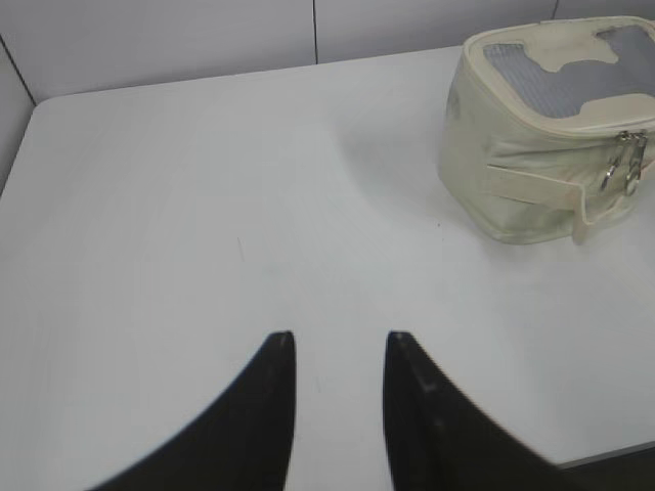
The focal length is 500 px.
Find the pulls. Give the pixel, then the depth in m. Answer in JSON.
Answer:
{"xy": [640, 151], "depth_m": 0.399}

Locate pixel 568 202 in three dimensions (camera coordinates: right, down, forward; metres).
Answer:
(0.204, -0.023, 0.430)

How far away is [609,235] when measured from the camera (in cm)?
48.1

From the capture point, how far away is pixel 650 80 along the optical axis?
41.4 centimetres

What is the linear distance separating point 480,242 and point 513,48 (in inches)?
6.99

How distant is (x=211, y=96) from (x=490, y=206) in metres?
0.403

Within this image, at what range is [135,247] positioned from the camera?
1.617 ft

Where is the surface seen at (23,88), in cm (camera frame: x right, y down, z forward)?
(-40.7, -18.8, 67.9)

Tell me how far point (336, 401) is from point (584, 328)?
21.1cm

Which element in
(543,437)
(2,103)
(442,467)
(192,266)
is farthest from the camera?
(2,103)

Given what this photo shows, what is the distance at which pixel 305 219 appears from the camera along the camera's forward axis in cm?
51.0

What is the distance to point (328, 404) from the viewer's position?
375 millimetres

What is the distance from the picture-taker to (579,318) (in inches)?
16.52

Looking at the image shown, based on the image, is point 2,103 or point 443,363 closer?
point 443,363

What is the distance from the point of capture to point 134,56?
68.4 cm

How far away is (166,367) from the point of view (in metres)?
0.401

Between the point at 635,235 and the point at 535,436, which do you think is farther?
the point at 635,235

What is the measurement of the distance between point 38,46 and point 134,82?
12.0 centimetres
